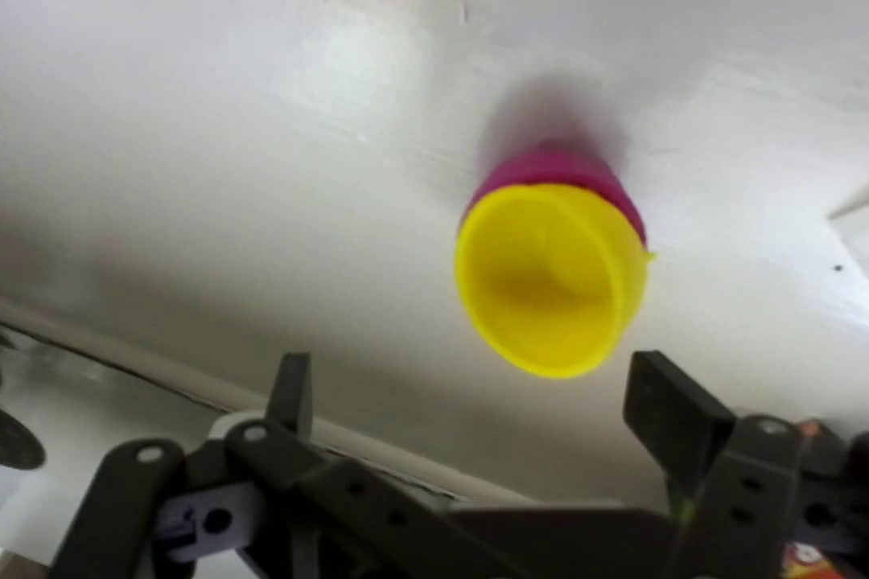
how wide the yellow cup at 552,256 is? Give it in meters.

0.055 meters.

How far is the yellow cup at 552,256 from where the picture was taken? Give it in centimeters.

18.0 centimeters.

